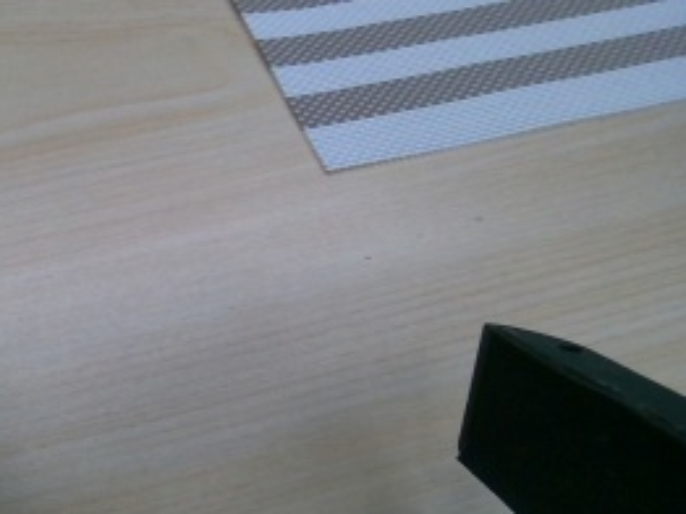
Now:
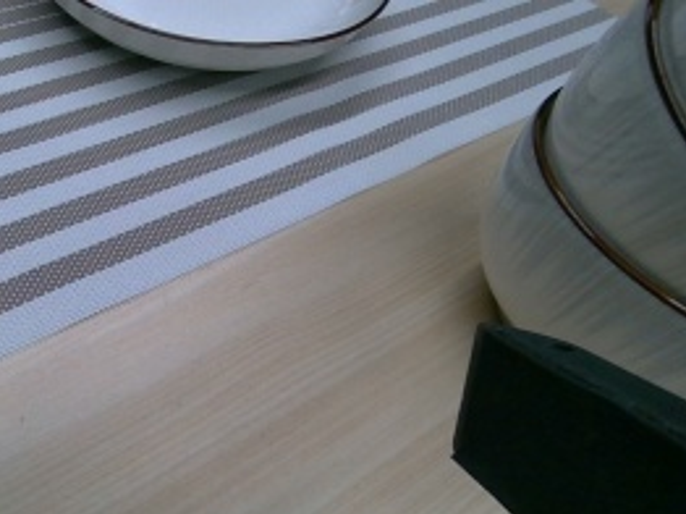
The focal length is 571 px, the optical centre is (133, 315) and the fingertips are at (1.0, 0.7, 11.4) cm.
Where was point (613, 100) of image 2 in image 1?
out of view
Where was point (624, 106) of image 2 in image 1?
out of view
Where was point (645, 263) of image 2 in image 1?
out of view
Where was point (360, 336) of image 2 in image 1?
out of view
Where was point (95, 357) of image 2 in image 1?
[571, 171]
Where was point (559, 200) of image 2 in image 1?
out of view
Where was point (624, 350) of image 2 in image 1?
out of view
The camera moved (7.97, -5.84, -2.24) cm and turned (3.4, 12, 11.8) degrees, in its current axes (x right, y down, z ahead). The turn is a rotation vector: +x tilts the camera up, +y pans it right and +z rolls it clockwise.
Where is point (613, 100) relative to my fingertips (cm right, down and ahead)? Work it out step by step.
Same point in image 1: out of view, so can't triangulate
Estimated depth ~ 13.8 cm
Right of the camera = (x - centre x) * depth / focal length = (613 - 133) * 13.8 / 571 = 11.6 cm
Down from the camera = (y - centre y) * depth / focal length = (100 - 315) * 13.8 / 571 = -5.2 cm
From the fingertips = (right, down, depth) - fingertips = (11.6, -5.2, 13.8) - (1.0, 0.7, 11.4) = (10.6, -5.9, 2.4) cm
Between the fingers? no
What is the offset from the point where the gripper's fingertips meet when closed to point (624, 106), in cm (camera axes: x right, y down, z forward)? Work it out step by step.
Same point in image 1: out of view, so can't triangulate
Estimated depth ~ 13.4 cm
Right of the camera ~ 11.7 cm
Down from the camera ~ -5.0 cm
From the fingertips = (right, down, depth) - fingertips = (11.7, -5.0, 13.4) - (1.0, 0.7, 11.4) = (10.7, -5.7, 2.0) cm
Between the fingers? no
